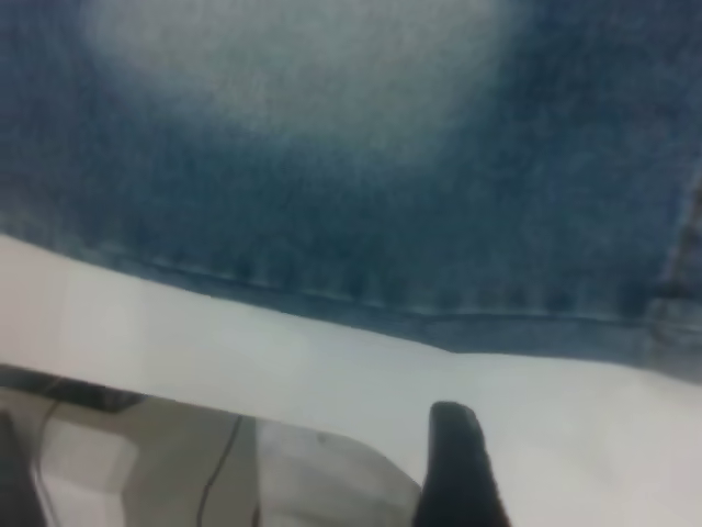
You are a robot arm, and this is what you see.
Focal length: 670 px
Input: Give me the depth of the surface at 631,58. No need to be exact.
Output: About 19 cm
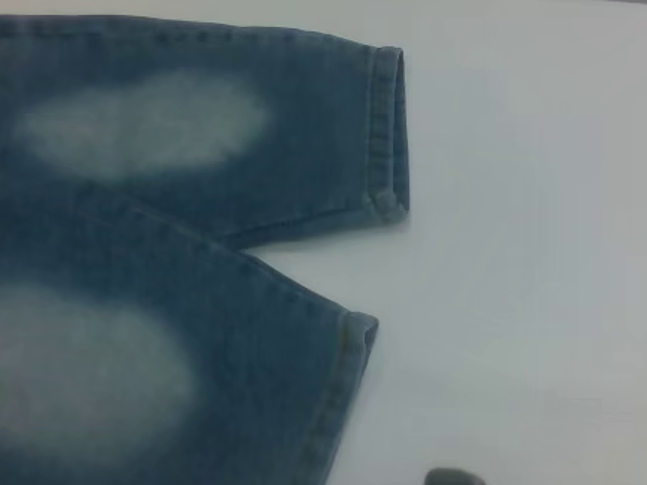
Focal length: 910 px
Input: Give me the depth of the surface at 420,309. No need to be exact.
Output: About 54 cm
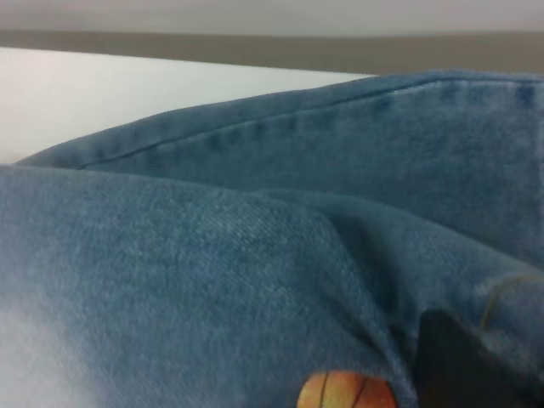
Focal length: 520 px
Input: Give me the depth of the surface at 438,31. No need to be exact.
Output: About 29 cm
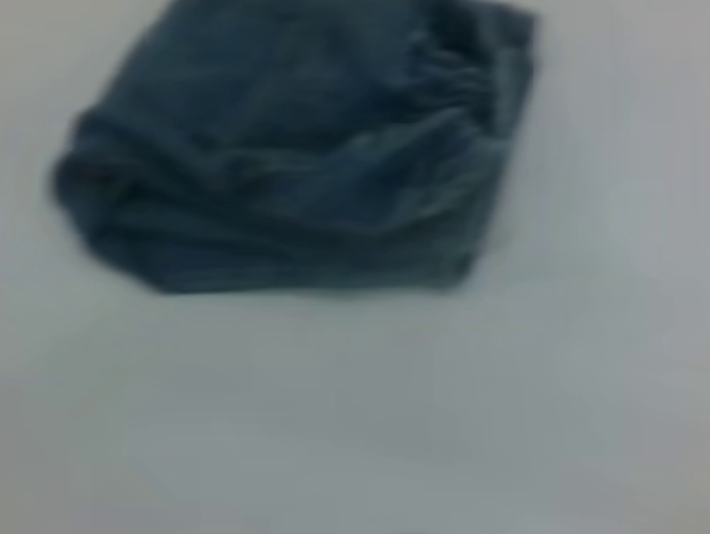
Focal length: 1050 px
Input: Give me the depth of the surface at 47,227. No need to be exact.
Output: About 65 cm
